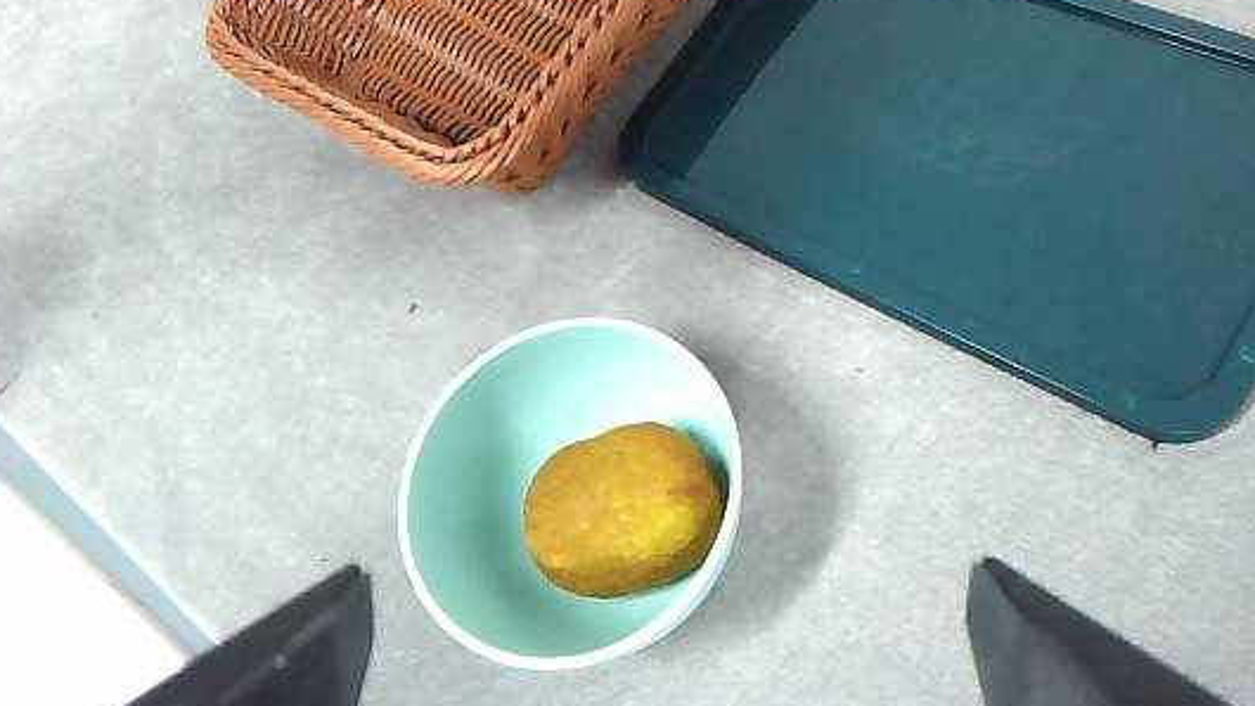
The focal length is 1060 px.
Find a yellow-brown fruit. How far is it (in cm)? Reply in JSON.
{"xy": [623, 508], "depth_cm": 35.3}
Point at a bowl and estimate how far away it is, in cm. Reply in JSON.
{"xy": [462, 486], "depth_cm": 38.3}
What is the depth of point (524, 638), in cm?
35.1
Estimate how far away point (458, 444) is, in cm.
38.3
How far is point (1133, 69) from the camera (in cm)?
42.0
